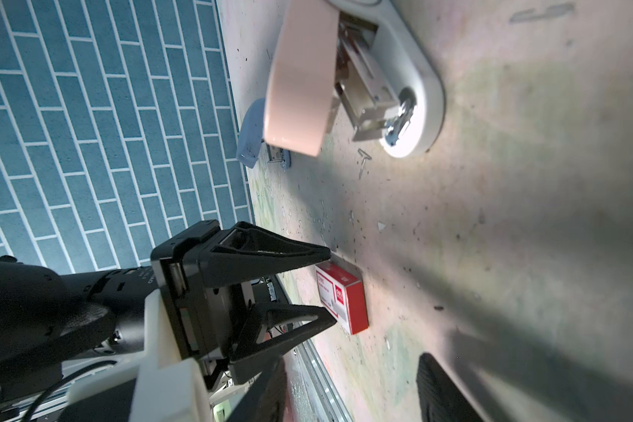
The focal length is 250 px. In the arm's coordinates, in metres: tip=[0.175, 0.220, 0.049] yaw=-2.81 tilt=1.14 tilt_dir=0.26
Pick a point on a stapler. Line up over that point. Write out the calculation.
Stapler: at (350, 59)
Spot straight below the gripper: (422, 333)
Offset right in the picture ≈ -0.025 m
Offset up in the picture ≈ 0.097 m
Picture right, in the arm's axes = (cos(yaw), sin(yaw)) = (cos(-2.81), sin(-2.81)) = (-0.946, -0.326)
Picture up, in the arm's axes = (-sin(yaw), cos(yaw)) = (0.326, -0.946)
Move = offset right × picture right + offset up × picture up = -0.025 × (-0.946, -0.326) + 0.097 × (0.326, -0.946) = (0.055, -0.084) m
New position = tip + move = (0.175, 0.220) + (0.055, -0.084) = (0.230, 0.136) m
Distance to move = √(0.055² + (-0.084)²) = 0.100 m
Lined up before moving (within 0.02 m)? 0.100 ≥ 0.02, so no
